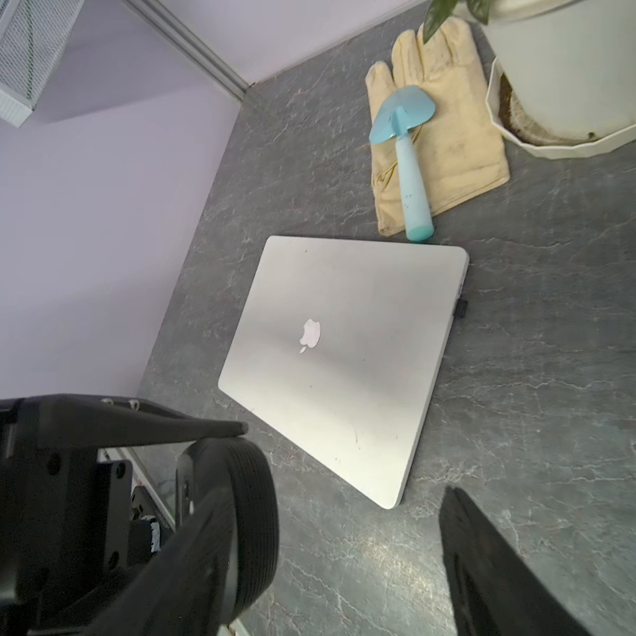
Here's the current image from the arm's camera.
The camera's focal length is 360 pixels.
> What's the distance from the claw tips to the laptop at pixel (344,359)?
26.1 cm
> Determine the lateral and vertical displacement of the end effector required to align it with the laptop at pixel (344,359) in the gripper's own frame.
right: 0.9 cm, then down: 11.2 cm
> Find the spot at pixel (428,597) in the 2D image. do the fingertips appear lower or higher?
higher
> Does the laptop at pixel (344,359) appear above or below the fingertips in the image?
above
